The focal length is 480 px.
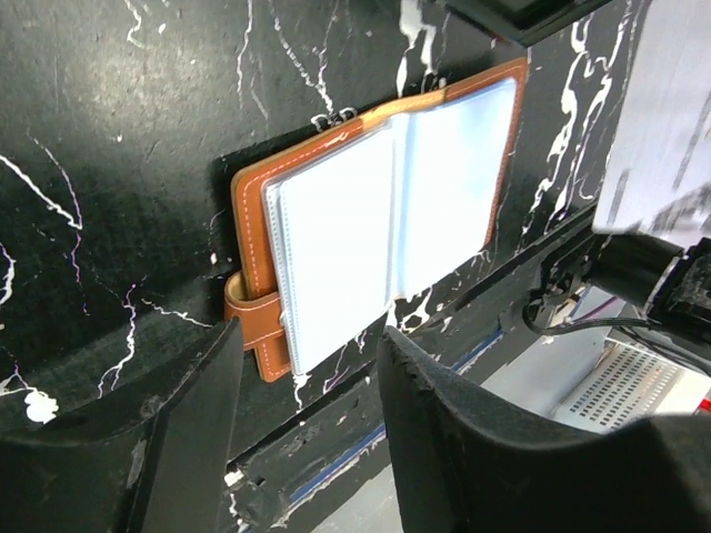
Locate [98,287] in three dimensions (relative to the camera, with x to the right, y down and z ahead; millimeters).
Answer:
(-76, 6, 136)

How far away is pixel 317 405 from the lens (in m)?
0.261

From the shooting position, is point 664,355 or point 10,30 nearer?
point 10,30

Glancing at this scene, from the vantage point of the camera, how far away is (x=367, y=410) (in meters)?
0.307

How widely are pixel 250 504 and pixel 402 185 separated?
0.626ft

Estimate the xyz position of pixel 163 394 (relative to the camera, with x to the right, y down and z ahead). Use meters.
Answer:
(-0.035, 0.023, 0.083)

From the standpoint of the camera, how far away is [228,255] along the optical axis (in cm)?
16.5

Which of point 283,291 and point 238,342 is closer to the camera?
point 238,342

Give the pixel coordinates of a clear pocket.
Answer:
(340, 239)

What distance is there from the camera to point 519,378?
52.1cm

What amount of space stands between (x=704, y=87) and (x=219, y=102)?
14.1 cm

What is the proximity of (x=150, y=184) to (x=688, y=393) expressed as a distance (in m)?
0.863

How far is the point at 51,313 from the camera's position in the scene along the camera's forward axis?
0.422ft

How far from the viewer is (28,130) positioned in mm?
105

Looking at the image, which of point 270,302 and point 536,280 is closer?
point 270,302

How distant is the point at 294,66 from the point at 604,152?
31.0cm

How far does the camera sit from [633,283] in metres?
0.435

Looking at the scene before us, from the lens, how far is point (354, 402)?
0.951 feet
